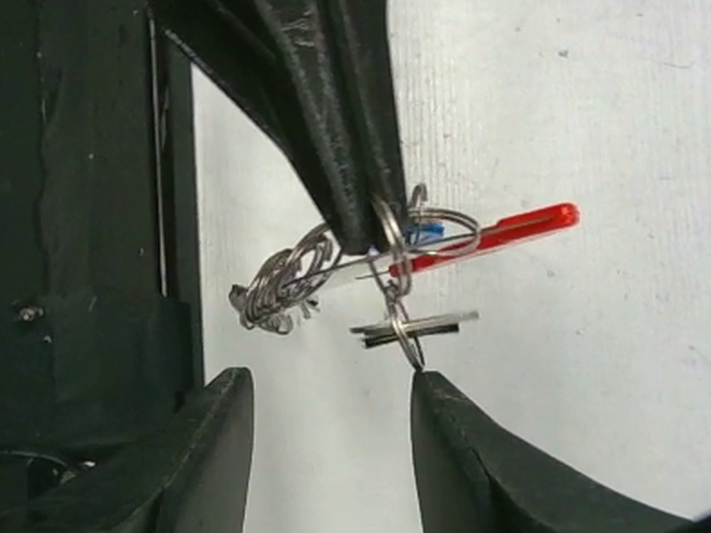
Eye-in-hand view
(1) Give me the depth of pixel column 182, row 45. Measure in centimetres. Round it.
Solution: 16 centimetres
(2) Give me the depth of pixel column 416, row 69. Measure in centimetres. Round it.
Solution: 43 centimetres
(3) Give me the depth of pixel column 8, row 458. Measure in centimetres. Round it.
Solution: 40 centimetres
